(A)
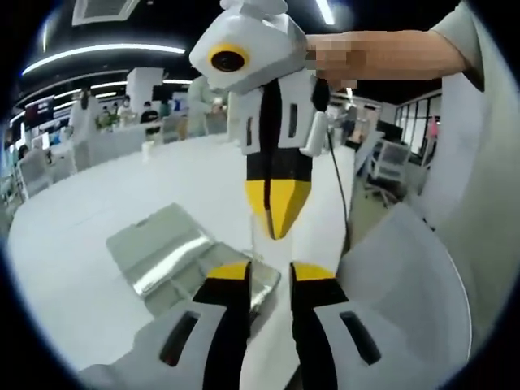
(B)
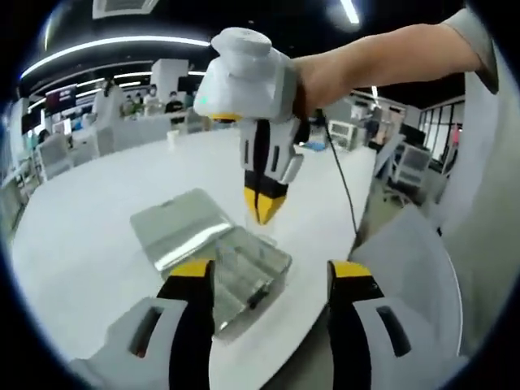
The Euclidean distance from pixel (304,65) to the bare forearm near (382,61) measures 9.7 cm.
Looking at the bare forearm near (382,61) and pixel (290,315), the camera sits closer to the bare forearm near (382,61).
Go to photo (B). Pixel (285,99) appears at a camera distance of 12.0 cm.
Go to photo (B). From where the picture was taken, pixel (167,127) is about 101.3 cm away.
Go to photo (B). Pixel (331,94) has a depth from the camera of 14.3 cm.
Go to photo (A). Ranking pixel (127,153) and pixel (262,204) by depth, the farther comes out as pixel (127,153).
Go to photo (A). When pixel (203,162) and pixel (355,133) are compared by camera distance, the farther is pixel (355,133).
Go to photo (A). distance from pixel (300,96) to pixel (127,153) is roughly 118.0 cm
